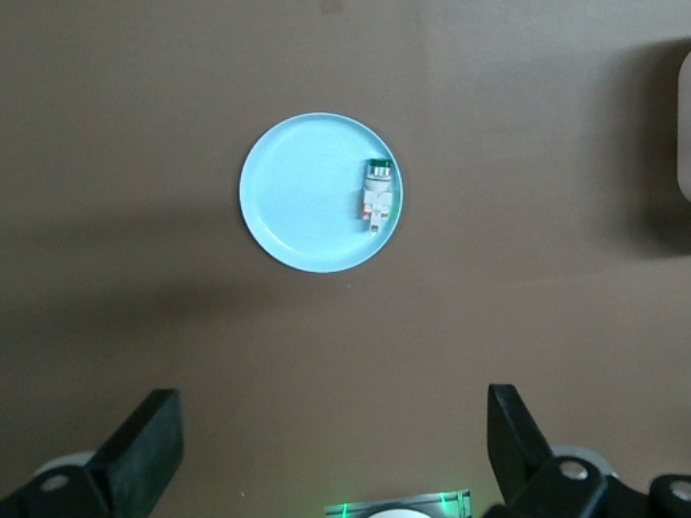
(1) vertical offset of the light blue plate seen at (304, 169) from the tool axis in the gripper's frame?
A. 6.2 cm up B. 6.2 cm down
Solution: A
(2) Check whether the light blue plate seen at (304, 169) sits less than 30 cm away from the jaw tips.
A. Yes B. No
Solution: B
